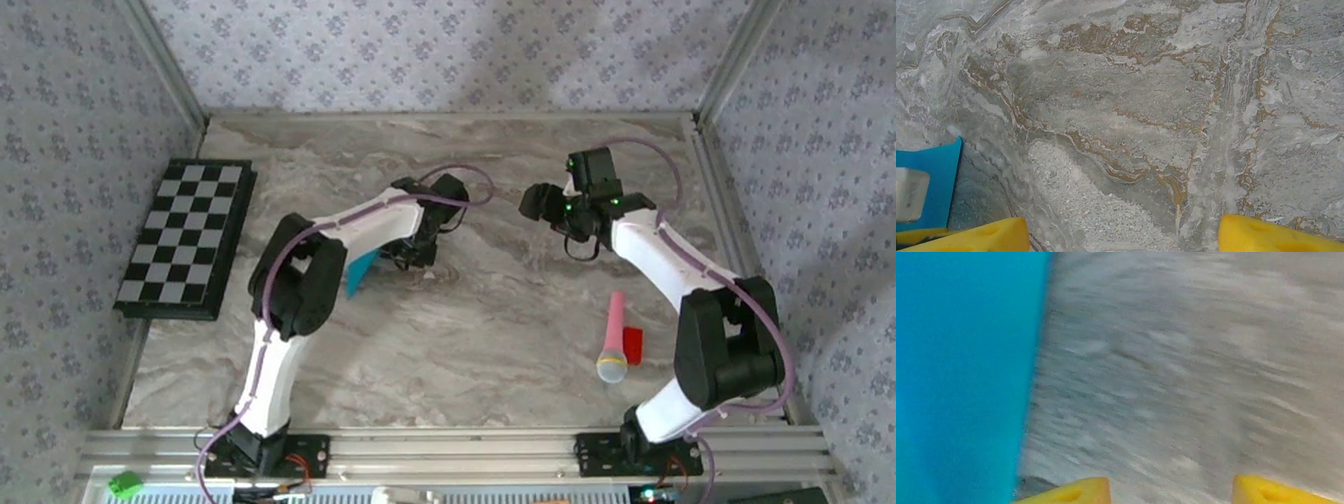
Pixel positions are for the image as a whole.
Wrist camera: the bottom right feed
Prompt: how far is the teal paper at <942, 312> off the gripper centerline, left or right, in meters? Digits only. Positive means right.
Response: -0.066

Prompt: How far must you still advance to be level with the teal paper at <942, 312>, in meters? Digits only.
Response: 0.037

Prompt: As seen by the hand camera, should the hand move up or down to line up on the teal paper at <942, 312>?
Response: up

